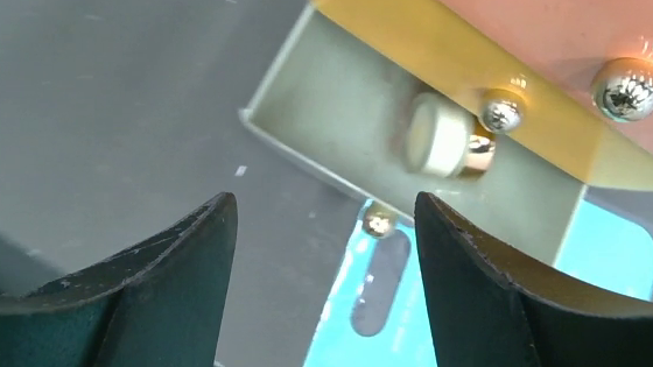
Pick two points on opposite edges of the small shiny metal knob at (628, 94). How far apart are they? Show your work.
Real size ≈ 2.2 cm
Opposite edges: (628, 58), (628, 121)
Size in the image = 121 - 58 = 63 px
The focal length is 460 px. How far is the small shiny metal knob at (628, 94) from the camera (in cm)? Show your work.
Depth = focal length * real size / size in the image = 460 * 2.2 / 63 = 16.1 cm
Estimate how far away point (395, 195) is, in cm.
33.6
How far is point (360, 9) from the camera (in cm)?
22.2
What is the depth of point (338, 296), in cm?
34.2
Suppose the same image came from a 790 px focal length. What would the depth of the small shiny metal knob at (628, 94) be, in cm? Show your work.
Depth = focal length * real size / size in the image = 790 * 2.2 / 63 = 27.6 cm
